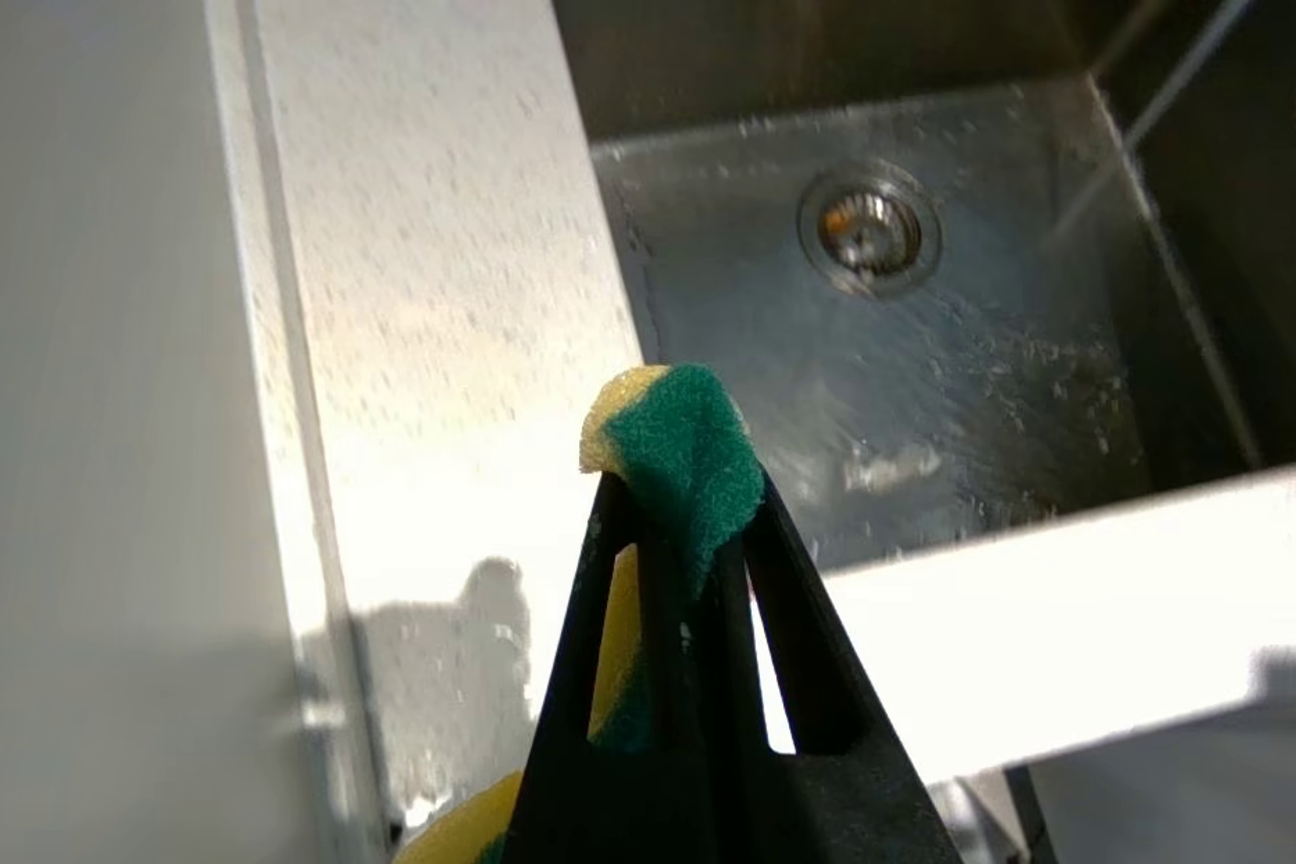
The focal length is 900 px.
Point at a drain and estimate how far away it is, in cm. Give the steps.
Position in the image: (870, 227)
Opposite edges: (837, 168), (899, 292)
Size in pixels = √((899 − 837)² + (292 − 168)²) = 139 px
Real size ≈ 11.9 cm
Distance = focal length × real size / size in pixels = 900 × 11.9 / 139 = 77.1 cm
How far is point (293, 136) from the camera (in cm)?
45.4
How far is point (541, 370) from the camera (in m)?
0.440
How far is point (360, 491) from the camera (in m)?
0.416
